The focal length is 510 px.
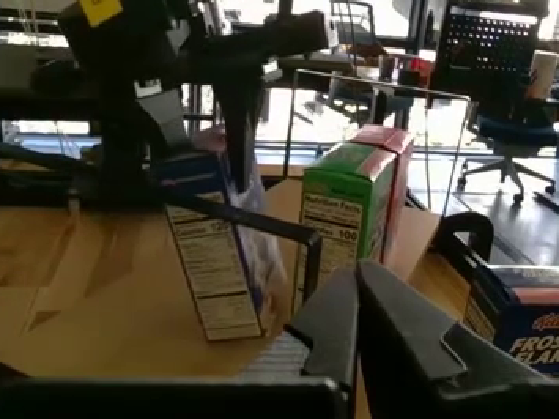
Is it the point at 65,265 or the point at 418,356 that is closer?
the point at 418,356

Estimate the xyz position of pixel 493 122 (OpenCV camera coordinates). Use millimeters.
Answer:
(1366, -557, 3158)

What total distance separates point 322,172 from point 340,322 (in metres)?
0.229

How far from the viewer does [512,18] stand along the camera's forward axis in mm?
2164

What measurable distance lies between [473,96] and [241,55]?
2271mm

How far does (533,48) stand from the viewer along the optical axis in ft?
7.333

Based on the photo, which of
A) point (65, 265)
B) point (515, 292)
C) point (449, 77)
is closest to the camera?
point (515, 292)

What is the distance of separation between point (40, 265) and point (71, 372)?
0.224 m

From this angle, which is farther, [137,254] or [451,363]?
[137,254]

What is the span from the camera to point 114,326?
0.348 meters

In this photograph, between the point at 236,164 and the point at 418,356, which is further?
the point at 236,164

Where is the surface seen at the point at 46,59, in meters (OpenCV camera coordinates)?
(-0.511, -0.332, 1.143)

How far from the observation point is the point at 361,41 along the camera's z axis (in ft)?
11.065

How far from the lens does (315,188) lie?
304 mm

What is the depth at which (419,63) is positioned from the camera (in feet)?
7.775

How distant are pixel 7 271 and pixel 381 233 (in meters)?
0.351

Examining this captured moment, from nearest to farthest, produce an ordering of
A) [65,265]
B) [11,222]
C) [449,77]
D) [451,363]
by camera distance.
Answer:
[451,363]
[65,265]
[11,222]
[449,77]

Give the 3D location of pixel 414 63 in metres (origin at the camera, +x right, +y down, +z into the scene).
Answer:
(0.660, -0.707, 2.422)

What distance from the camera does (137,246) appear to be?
55.1 cm

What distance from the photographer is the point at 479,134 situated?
3197mm

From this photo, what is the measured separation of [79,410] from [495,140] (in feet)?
11.434

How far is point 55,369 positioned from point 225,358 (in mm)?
99

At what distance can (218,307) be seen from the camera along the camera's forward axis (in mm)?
326
